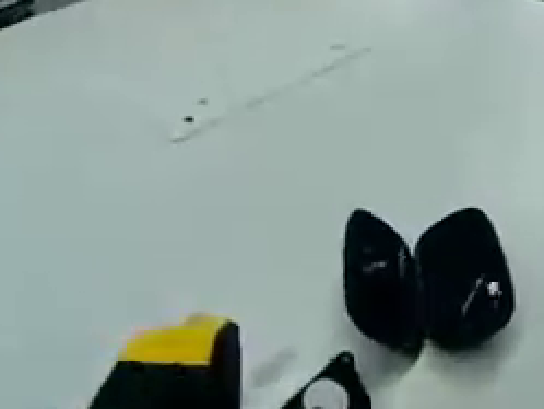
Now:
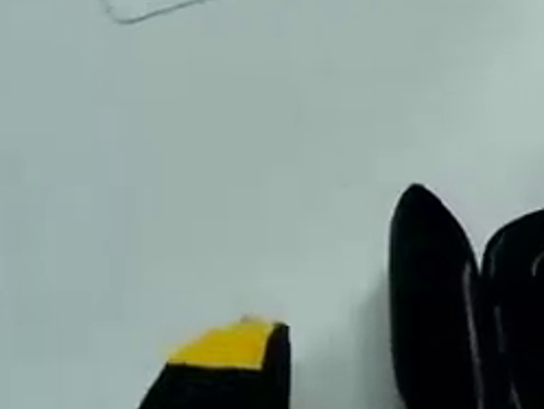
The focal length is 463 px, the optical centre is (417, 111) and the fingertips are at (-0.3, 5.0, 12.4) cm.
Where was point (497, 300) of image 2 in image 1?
[422, 271]
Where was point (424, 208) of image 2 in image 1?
[366, 224]
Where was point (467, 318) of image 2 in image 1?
[401, 285]
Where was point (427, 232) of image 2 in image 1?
[367, 238]
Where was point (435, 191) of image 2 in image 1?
[376, 213]
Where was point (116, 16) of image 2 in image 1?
[162, 138]
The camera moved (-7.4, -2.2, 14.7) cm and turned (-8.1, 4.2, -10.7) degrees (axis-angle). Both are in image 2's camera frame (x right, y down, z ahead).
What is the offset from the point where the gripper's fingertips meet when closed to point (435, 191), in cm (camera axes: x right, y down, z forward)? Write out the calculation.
Match in image 1: (376, 213)
Lens distortion: small
Without the rotation = (376, 213) rotated by (8.1, -4.2, 10.7) degrees = (331, 135)
Parallax in x = 331 - 435 = -104 px
Pixels from centre = 331 - 417 = -86 px
Depth = (focal length · move right - pixels from centre · move ahead) / parallax = (463 · (-7.4) - (-86) · 14.7) / (-104) = (-3426.2 - (-1264.2)) / (-104) = -2162 / (-104) = 20.8 cm
Right of the camera = (x - centre x) · depth / focal length = (435 - 417) · 20.8 / 463 = 0.8 cm
Down from the camera = (y - centre y) · depth / focal length = (191 - 111) · 20.8 / 463 = 3.6 cm
From the fingertips = (right, down, depth) - fingertips = (0.8, 3.6, 20.8) - (-0.3, 5.0, 12.4) = (1.1, -1.4, 8.4) cm
Would the fingertips close on that exact spot? no
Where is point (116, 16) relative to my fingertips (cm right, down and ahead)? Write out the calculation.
Match in image 1: (162, 138)
Lens distortion: too large to triangulate
Depth by eye ≈ 23.9 cm
Right of the camera ≈ -18.7 cm
Down from the camera ≈ -5.9 cm
From the fingertips = (right, down, depth) - fingertips = (-18.7, -5.9, 23.9) - (-0.3, 5.0, 12.4) = (-18.4, -10.9, 11.5) cm
Would the fingertips close on that exact spot? no
